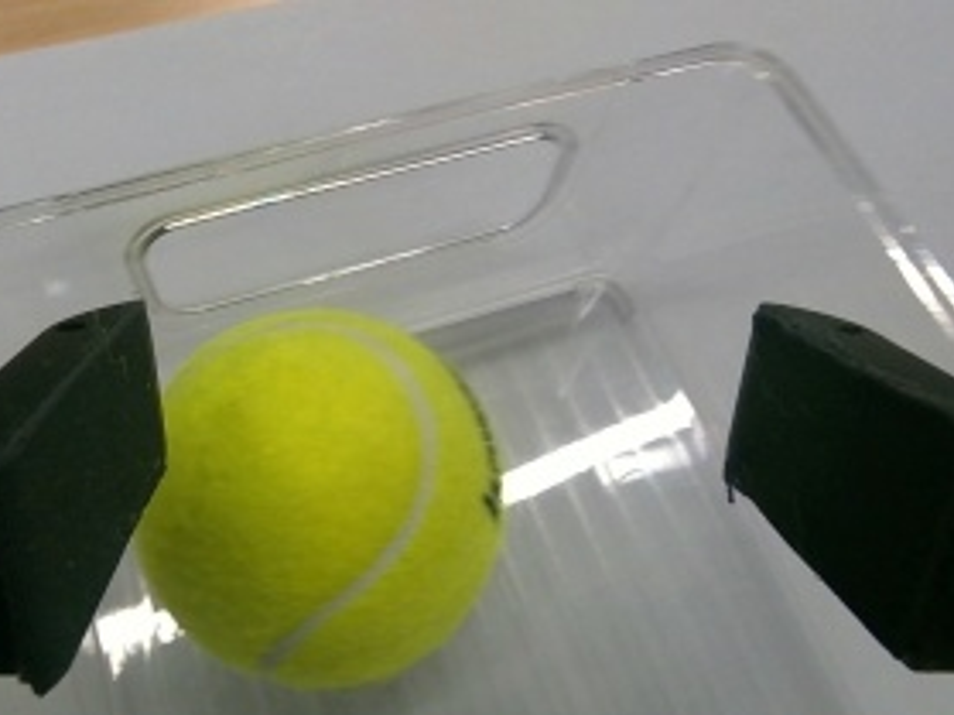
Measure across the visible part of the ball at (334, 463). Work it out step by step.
True size ≈ 6.1 cm
Endpoints: (289, 687), (365, 315)
Apparent size = √((365 − 289)² + (687 − 315)²) = 380 px
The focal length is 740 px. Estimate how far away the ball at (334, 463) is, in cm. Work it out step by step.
Depth = focal length × true size / apparent size = 740 × 6.1 / 380 = 11.9 cm
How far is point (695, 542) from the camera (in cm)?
16.5
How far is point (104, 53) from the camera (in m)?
0.225
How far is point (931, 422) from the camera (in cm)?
7.2
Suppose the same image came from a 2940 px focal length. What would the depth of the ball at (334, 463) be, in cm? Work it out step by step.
Depth = focal length × true size / apparent size = 2940 × 6.1 / 380 = 47.2 cm
